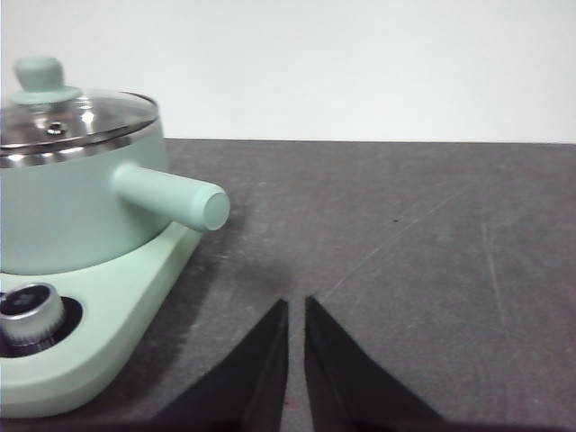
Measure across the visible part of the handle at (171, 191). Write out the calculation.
Real size ≈ 2.7 cm
Endpoints: (164, 214), (177, 175)
Size in the image = sqrt((177 - 164)^2 + (214 - 175)^2) = 41 px
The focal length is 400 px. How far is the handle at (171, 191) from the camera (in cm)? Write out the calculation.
Depth = focal length * real size / size in the image = 400 * 2.7 / 41 = 26.3 cm
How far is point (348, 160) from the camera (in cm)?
64.0
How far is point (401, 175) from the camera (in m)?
0.583
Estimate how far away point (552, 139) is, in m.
0.692
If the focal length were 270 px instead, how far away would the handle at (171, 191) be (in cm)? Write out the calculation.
Depth = focal length * real size / size in the image = 270 * 2.7 / 41 = 17.8 cm
